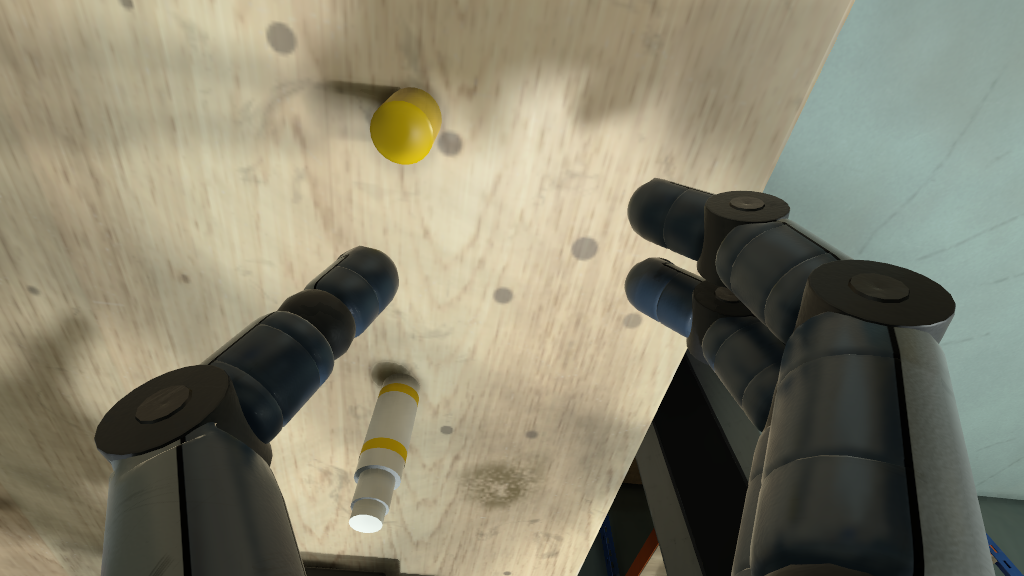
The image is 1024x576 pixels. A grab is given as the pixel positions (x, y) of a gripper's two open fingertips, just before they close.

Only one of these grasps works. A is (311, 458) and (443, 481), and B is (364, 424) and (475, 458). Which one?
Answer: A

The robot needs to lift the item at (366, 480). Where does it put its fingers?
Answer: [[336, 457], [423, 473]]

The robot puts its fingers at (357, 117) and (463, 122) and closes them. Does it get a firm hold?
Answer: Yes

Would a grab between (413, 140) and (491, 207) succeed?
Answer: No

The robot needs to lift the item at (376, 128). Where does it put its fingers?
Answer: [[364, 81], [454, 154]]

